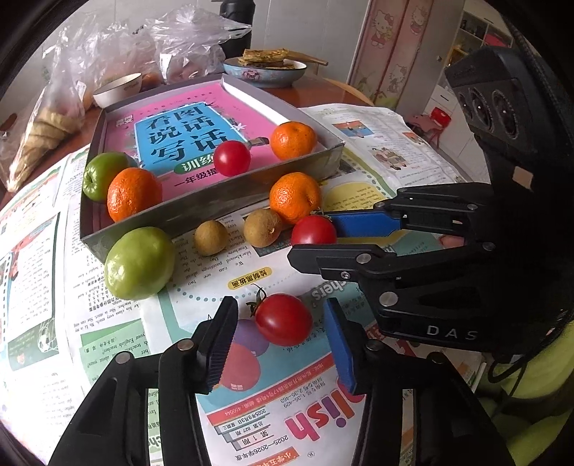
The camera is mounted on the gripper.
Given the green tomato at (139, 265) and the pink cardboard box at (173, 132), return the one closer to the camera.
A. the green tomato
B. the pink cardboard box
A.

